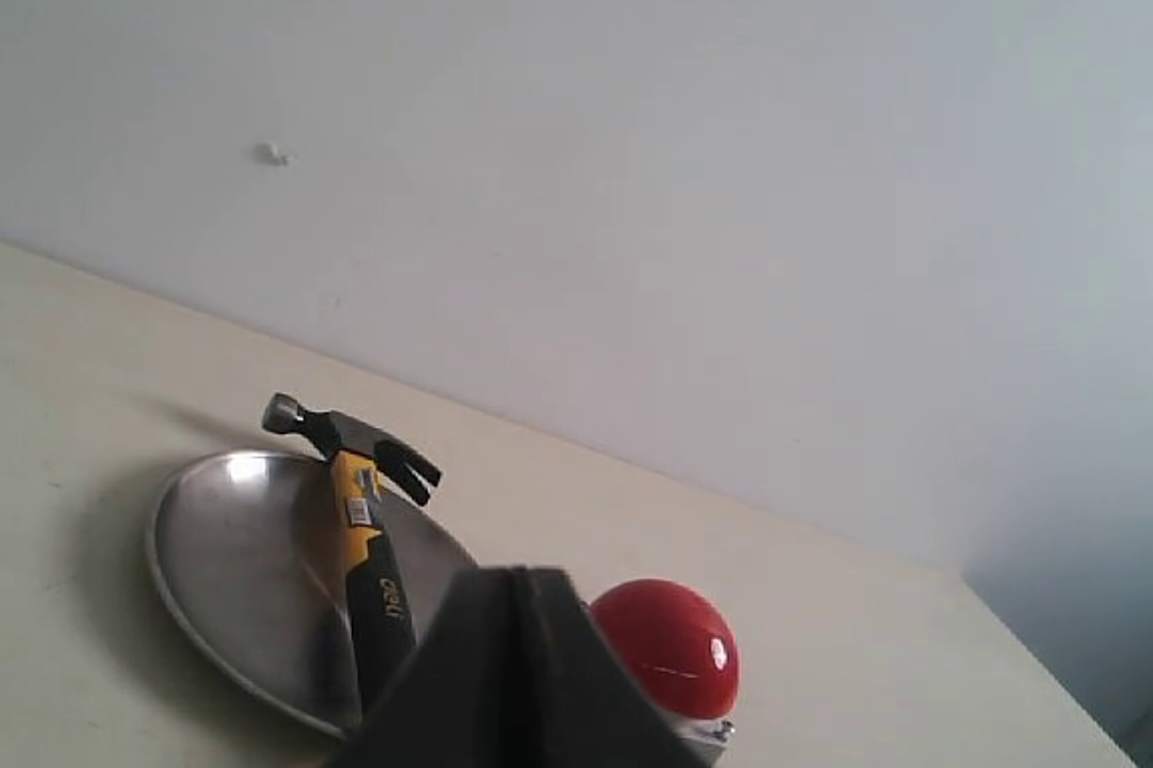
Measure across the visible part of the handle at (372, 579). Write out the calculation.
True size ≈ 2.6 cm
Opposite edges: (347, 583), (400, 575)
Size in pixels = sqrt((400 - 347)^2 + (583 - 575)^2) = 54 px
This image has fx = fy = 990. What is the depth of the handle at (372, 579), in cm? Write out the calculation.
Depth = focal length * true size / size in pixels = 990 * 2.6 / 54 = 47.7 cm
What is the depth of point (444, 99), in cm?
64.4
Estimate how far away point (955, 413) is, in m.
0.921
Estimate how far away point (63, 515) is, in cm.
45.2
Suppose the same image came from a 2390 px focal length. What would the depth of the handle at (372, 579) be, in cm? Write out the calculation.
Depth = focal length * true size / size in pixels = 2390 * 2.6 / 54 = 115.1 cm
